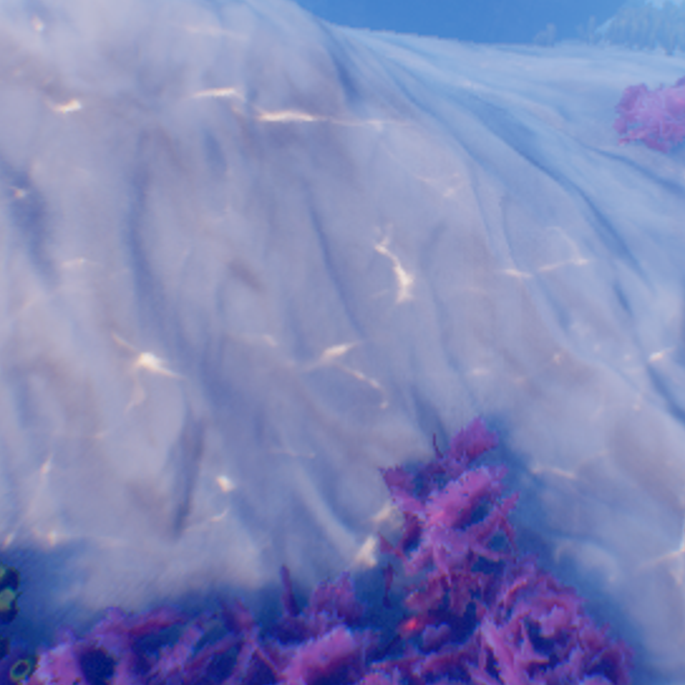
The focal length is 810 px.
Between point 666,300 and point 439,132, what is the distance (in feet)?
9.99

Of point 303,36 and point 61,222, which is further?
point 303,36

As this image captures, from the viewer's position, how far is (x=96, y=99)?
626 centimetres

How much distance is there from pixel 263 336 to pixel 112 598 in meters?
2.04

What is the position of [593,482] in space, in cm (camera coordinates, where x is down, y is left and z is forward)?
(119, -224, 716)

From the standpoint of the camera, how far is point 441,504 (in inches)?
254

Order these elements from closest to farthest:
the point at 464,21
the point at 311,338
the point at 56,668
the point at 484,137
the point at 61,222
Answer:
the point at 56,668 → the point at 61,222 → the point at 311,338 → the point at 484,137 → the point at 464,21

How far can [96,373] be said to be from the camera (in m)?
6.36

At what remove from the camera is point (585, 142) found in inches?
409

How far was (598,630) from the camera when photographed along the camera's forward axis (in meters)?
5.88

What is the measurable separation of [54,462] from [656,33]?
15106mm

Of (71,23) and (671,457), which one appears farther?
(671,457)

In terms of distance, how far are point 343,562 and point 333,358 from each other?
154 centimetres

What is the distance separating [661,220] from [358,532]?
5331 mm

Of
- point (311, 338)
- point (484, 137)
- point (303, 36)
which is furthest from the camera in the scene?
point (484, 137)

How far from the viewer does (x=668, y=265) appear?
28.4 ft

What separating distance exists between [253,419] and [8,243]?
220cm

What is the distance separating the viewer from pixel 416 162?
7.19 meters

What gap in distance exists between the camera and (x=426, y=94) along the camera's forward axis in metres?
7.96

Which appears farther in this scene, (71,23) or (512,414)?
(512,414)

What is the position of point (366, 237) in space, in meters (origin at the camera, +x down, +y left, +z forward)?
(-0.92, -0.23, 6.82)

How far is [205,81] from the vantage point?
6470mm

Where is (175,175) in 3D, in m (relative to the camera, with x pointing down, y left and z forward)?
(-1.33, 1.25, 6.36)
